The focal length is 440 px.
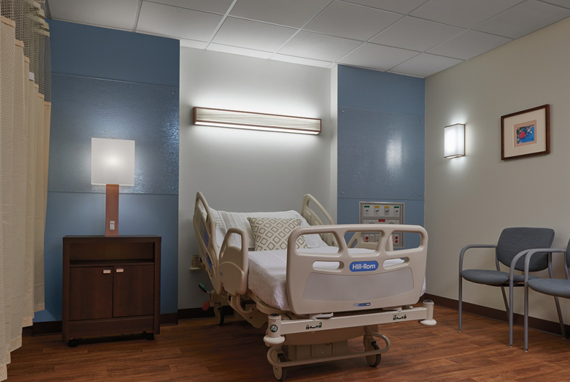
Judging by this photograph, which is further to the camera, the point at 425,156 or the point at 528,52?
the point at 425,156

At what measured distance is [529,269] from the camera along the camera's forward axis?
13.0 feet

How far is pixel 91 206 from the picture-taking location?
162 inches

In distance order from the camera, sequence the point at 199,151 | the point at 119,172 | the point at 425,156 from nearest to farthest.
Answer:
the point at 119,172, the point at 199,151, the point at 425,156

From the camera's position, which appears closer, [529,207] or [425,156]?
[529,207]

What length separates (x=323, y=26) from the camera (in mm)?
4191

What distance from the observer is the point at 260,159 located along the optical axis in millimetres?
4977

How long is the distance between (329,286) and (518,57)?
334 cm

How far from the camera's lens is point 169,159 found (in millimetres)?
4387

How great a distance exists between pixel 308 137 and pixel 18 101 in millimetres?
3342

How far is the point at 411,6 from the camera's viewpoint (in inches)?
148

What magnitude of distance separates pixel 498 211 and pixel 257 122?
2.69 meters

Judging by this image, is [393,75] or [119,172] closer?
[119,172]

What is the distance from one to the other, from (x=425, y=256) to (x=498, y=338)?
63.5 inches

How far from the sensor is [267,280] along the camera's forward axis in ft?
8.58

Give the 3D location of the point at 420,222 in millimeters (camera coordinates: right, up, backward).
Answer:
(1697, -389, -5574)

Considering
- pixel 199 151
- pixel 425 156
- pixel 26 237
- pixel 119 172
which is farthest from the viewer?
pixel 425 156

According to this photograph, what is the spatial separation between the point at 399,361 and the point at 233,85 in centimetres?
323

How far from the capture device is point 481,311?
4.70m

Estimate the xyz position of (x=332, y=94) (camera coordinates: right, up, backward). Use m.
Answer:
(0.57, 1.15, -5.33)

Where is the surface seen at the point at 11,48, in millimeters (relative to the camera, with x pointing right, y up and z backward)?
(-1296, 675, -2109)

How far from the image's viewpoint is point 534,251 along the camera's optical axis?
3.59 m

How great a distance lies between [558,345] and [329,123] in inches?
125
